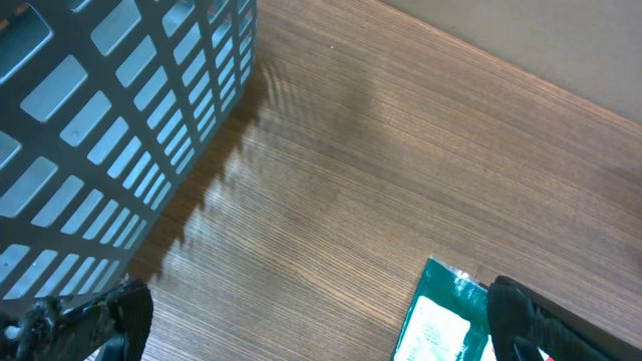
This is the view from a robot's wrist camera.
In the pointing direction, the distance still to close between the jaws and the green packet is 13.9cm.
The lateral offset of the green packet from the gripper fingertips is 11.5cm right.
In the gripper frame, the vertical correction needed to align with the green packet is 18.5cm down.
